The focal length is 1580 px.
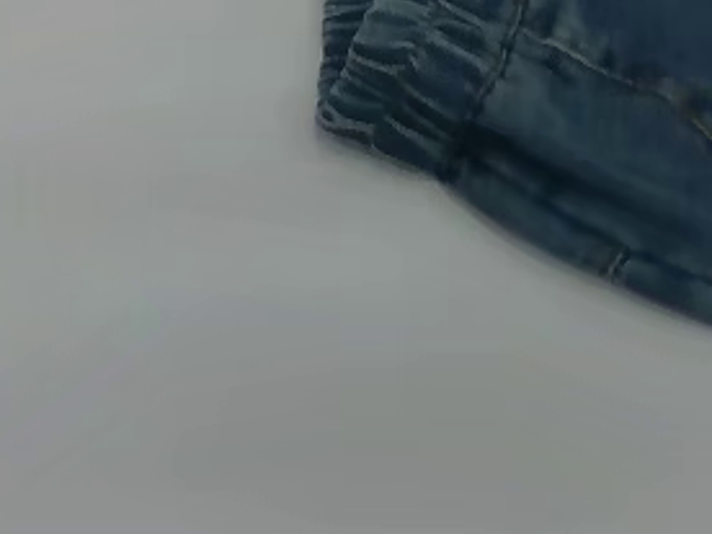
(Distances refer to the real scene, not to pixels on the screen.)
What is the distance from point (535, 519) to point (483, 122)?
11.9 cm

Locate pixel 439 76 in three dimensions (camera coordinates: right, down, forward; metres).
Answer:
(0.025, -0.057, 0.469)

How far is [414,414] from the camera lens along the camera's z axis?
0.437 metres

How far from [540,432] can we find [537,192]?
72mm

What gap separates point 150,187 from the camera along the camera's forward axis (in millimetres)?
483

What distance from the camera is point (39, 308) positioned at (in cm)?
46.1

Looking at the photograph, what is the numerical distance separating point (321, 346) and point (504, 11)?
4.53 inches

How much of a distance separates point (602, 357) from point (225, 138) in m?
0.137

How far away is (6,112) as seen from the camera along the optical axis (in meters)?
0.498

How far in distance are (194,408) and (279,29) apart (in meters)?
0.139

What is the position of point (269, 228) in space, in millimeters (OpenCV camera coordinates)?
(-26, -12, 474)

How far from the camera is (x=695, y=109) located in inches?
17.96

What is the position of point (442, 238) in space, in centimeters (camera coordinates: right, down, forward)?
(2.6, -0.8, 46.9)

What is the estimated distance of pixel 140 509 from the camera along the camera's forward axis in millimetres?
424

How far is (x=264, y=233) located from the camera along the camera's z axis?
0.473 meters

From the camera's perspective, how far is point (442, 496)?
1.386 ft

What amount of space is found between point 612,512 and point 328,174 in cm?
13.7

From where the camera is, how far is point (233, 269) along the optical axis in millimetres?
466
